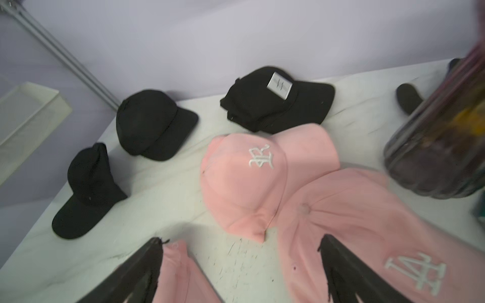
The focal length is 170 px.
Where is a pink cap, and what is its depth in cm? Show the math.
Location: (255, 169)
Opposite edges: (213, 214), (305, 124)
Apparent size = √((305 − 213)² + (214 − 124)²) = 129 px
Real size ≈ 22.9 cm
Depth = focal length × real size / apparent size = 170 × 22.9 / 129 = 30.2 cm
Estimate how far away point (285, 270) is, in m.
0.213
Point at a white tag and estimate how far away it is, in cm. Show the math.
Location: (280, 85)
Opposite edges: (270, 79), (289, 92)
Apparent size = √((289 − 270)² + (92 − 79)²) = 23 px
Real size ≈ 5.0 cm
Depth = focal length × real size / apparent size = 170 × 5.0 / 23 = 37.0 cm
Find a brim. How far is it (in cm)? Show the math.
Location: (167, 144)
Opposite edges: (153, 159), (192, 111)
Apparent size = √((192 − 153)² + (159 − 111)²) = 62 px
Real size ≈ 17.0 cm
Depth = focal length × real size / apparent size = 170 × 17.0 / 62 = 46.6 cm
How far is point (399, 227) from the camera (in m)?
0.185
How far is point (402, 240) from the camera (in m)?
0.181
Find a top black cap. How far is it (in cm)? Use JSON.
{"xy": [96, 193], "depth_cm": 39.1}
